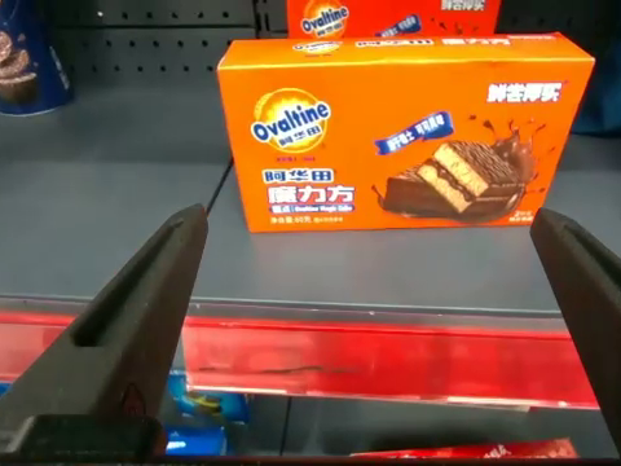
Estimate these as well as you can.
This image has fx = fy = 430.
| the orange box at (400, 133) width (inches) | 4.6 |
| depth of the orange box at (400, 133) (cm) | 24.7 |
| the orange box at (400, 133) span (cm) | 19.8 |
